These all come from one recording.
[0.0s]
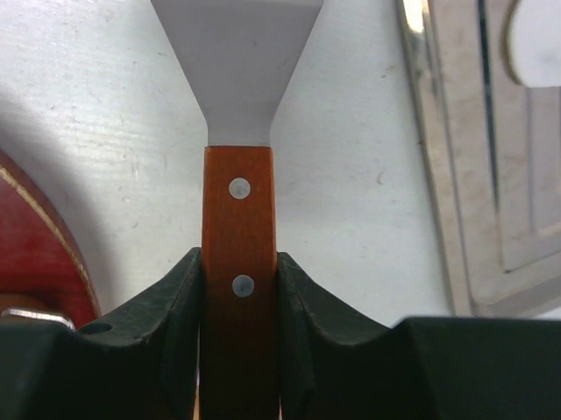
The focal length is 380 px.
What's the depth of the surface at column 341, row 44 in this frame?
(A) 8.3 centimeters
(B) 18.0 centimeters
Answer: B
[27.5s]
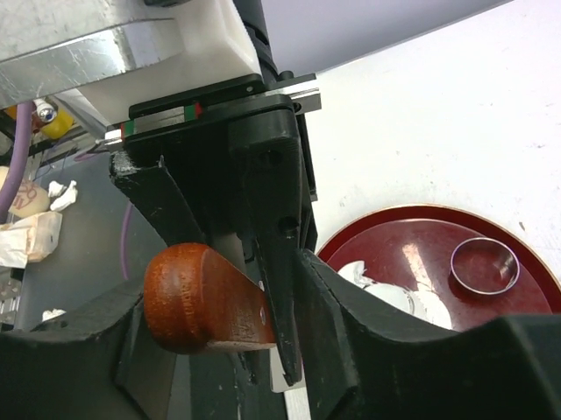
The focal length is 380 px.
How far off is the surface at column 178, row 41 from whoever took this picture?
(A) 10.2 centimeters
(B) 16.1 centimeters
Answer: A
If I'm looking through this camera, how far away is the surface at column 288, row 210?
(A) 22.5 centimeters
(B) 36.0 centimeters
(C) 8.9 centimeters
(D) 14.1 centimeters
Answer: D
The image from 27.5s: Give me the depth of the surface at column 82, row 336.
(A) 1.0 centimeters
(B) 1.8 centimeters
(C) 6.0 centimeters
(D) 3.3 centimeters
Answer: C
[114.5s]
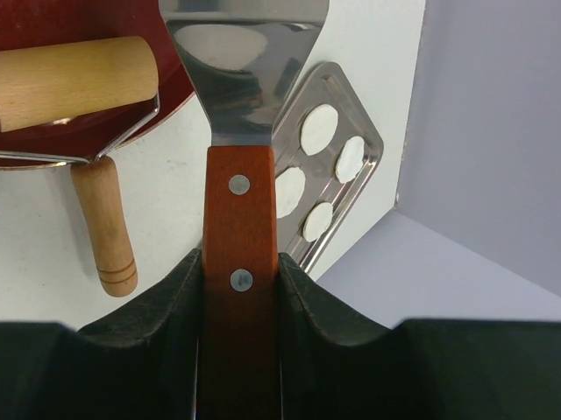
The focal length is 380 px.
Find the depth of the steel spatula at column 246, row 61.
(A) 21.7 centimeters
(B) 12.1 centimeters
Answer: B
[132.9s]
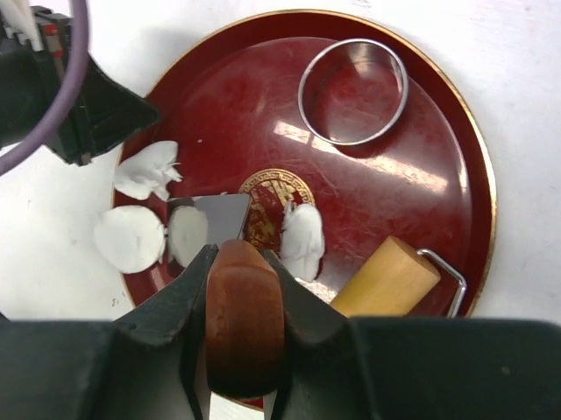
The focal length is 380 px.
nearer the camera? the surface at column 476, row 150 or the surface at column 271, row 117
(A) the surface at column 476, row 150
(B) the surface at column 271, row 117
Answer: A
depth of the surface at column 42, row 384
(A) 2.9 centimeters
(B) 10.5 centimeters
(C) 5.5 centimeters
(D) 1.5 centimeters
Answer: A
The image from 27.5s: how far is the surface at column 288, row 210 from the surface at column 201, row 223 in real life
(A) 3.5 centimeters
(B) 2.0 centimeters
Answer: A
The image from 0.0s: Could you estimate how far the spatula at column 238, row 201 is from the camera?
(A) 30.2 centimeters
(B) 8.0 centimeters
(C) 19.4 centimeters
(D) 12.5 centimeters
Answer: D
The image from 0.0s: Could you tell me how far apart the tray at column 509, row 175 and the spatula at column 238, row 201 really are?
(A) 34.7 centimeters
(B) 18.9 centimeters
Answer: B
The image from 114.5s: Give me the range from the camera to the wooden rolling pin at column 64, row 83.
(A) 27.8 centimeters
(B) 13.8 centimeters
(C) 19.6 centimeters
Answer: C
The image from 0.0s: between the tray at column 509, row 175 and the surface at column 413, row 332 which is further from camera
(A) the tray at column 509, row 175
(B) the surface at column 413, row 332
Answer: A
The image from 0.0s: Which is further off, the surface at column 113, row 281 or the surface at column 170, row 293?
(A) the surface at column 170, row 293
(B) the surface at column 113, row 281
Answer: B
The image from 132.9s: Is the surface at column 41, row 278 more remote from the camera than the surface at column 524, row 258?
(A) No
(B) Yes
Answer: B
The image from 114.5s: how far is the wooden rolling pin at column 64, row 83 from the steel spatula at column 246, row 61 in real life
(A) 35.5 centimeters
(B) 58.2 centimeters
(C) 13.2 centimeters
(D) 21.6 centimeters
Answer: C
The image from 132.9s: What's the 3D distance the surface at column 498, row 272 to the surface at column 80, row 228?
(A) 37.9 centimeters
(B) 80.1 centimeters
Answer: A
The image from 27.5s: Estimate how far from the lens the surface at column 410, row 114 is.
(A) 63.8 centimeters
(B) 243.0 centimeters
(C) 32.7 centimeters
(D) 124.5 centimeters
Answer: A
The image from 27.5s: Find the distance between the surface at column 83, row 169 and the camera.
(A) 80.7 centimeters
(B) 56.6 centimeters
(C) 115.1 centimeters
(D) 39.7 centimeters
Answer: A
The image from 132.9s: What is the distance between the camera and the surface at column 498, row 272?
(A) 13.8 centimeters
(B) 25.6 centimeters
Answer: B
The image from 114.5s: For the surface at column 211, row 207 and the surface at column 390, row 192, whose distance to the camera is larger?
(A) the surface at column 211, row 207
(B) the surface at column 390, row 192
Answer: B
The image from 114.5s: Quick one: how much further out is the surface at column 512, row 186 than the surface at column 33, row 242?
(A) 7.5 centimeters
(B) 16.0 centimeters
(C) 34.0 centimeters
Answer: C
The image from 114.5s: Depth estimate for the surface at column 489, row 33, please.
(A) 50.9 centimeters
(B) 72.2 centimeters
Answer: A
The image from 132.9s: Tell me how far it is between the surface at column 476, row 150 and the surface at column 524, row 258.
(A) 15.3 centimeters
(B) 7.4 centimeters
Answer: B
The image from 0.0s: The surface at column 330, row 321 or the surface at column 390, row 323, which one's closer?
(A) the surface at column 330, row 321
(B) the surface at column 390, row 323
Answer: A
